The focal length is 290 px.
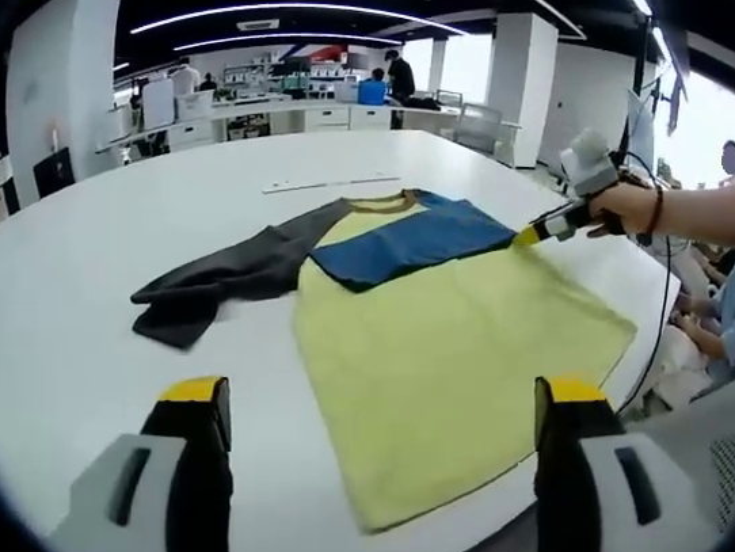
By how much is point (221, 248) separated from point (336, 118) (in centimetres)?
225.1

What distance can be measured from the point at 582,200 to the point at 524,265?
12.5 centimetres

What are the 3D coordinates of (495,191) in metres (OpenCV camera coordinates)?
(0.293, -0.191, 0.591)

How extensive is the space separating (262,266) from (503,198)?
50.9 centimetres

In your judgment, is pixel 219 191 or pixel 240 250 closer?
pixel 240 250

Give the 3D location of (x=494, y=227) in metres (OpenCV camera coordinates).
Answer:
(0.202, -0.076, 0.421)

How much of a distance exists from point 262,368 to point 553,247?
0.456 m

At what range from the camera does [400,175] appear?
0.617 m

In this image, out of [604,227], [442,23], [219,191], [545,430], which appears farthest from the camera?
[442,23]

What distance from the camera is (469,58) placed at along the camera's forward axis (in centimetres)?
435.0

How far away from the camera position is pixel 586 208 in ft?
0.926

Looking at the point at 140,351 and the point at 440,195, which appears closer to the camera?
the point at 140,351

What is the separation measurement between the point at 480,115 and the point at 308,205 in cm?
281.7

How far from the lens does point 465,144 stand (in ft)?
8.442

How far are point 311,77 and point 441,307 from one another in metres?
6.302

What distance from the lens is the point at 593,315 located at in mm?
278

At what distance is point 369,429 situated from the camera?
18.5 centimetres

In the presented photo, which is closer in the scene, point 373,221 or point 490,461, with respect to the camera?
point 490,461

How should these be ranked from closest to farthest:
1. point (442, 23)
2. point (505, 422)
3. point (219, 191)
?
point (505, 422) < point (219, 191) < point (442, 23)

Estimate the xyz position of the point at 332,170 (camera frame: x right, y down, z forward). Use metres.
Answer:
(-0.080, -0.240, 0.619)

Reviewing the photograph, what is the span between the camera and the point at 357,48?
550.1 centimetres

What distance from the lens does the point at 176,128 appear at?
5.372 ft

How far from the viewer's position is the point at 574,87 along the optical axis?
124.21 inches
